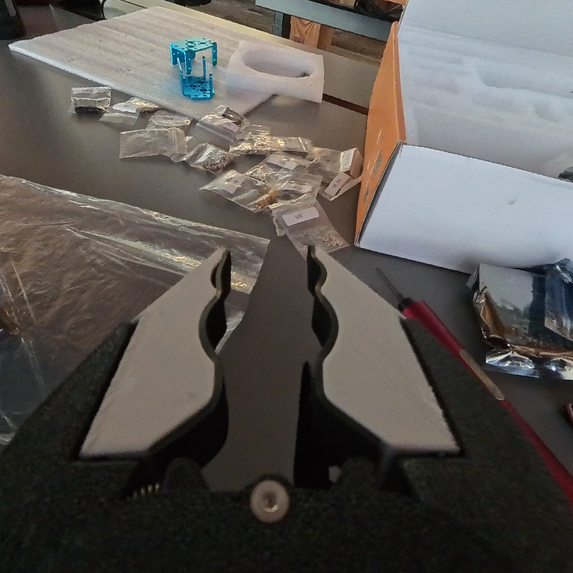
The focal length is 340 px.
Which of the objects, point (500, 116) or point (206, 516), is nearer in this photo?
point (206, 516)

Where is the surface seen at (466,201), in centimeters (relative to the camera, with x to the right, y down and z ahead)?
(11.3, -5.4, 21.9)

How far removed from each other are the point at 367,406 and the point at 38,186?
11.91 inches

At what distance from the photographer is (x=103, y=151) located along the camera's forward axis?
30.0cm

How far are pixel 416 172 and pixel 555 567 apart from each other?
7.86 inches

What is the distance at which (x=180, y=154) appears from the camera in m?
0.310

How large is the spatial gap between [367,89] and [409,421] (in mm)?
509

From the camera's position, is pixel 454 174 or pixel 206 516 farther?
pixel 454 174

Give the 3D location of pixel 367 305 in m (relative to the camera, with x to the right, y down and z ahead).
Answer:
(0.023, 0.006, 0.099)

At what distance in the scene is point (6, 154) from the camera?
279 mm

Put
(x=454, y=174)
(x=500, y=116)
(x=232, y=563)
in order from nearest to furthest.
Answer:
(x=232, y=563) < (x=454, y=174) < (x=500, y=116)

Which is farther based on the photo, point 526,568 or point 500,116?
point 500,116

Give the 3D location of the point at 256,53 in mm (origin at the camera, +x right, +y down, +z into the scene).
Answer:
(-41, -313, 453)

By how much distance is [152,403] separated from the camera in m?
0.070

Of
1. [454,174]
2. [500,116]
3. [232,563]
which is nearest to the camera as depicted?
[232,563]

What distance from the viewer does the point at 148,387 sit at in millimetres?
74

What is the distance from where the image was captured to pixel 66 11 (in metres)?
0.515

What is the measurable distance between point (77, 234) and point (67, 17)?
0.488 meters

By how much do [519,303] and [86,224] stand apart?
0.302 metres

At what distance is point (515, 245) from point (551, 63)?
0.956ft

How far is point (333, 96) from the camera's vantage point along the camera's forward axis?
0.443 metres

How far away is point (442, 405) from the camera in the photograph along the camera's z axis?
7.2 cm

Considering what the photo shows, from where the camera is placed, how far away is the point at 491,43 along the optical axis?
0.379m
